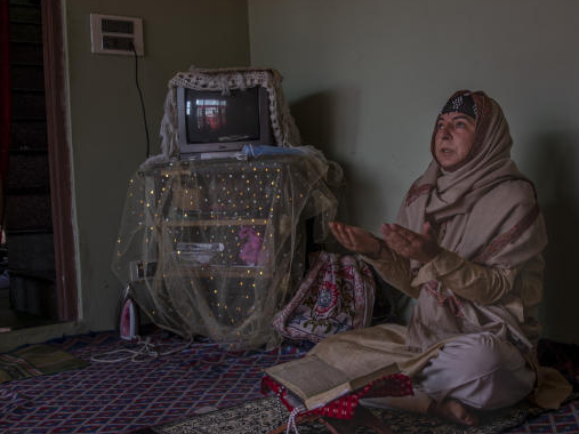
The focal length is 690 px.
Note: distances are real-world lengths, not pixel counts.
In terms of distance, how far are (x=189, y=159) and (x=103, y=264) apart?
0.85 meters

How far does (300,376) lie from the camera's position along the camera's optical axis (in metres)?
2.06

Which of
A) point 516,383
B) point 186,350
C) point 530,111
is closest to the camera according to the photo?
point 516,383

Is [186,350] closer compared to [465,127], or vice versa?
[465,127]

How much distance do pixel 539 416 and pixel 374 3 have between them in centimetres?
220

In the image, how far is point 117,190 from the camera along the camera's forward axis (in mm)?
3915

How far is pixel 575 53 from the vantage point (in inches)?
106

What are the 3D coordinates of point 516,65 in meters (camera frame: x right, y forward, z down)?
(0.95, 2.89, -0.63)

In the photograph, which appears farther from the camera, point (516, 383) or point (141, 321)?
point (141, 321)

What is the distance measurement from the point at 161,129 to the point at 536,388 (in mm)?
2339

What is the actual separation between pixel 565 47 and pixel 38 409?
2454 millimetres

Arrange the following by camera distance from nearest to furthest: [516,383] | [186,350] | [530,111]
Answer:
[516,383], [530,111], [186,350]

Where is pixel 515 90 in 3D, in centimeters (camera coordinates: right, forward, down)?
(95, 290, -53)

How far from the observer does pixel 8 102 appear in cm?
357

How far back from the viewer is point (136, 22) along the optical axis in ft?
13.0

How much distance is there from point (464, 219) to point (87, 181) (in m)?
2.18

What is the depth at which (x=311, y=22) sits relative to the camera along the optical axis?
3.96 metres

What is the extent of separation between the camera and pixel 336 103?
12.5 feet

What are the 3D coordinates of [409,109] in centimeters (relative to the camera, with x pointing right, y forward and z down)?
(58, 336, -52)

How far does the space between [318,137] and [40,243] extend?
6.80 feet

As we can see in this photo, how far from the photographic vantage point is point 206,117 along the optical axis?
11.8 feet

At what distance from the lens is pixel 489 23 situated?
9.83ft

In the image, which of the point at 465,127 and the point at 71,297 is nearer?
the point at 465,127
